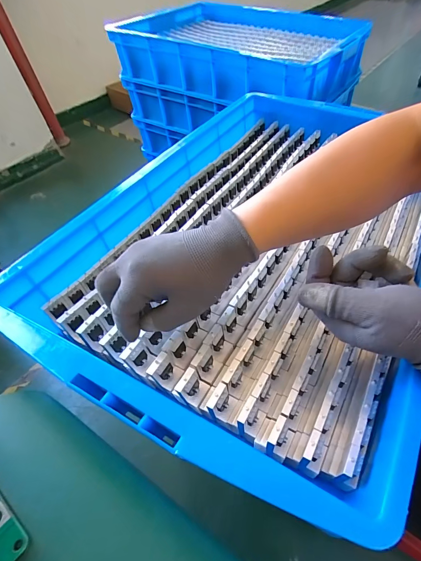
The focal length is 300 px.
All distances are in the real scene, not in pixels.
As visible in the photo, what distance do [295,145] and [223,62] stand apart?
329mm

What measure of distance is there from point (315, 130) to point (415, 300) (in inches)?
19.81

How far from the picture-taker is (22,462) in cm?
18.4

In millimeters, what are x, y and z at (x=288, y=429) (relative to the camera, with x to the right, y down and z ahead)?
(80, 148, 276)

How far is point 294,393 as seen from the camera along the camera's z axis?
0.27 meters

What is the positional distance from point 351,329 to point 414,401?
0.258ft

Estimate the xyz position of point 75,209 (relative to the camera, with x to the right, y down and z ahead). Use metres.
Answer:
(-0.785, -0.412, 2.037)

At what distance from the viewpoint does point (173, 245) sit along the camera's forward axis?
0.880 feet

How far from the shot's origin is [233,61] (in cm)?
76.0

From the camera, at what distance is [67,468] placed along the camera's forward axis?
19.0 centimetres

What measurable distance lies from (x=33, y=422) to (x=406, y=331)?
0.863 feet

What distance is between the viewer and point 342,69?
0.80 metres

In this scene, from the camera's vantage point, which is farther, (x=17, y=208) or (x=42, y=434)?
(x=17, y=208)

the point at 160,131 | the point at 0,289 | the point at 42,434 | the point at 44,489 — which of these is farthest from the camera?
the point at 160,131

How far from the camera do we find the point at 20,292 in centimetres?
36.6

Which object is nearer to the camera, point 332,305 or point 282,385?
point 332,305

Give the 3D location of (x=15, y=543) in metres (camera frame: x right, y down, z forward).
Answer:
(-0.088, 0.123, 0.146)

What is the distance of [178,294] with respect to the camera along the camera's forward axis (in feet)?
0.88

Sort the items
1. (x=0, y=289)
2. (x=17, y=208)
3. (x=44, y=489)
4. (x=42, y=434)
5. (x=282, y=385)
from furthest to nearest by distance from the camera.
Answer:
(x=17, y=208) > (x=0, y=289) > (x=282, y=385) > (x=42, y=434) > (x=44, y=489)

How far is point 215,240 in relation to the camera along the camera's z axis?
27.0 cm

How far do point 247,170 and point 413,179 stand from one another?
29.4 cm

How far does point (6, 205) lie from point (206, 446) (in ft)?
7.62
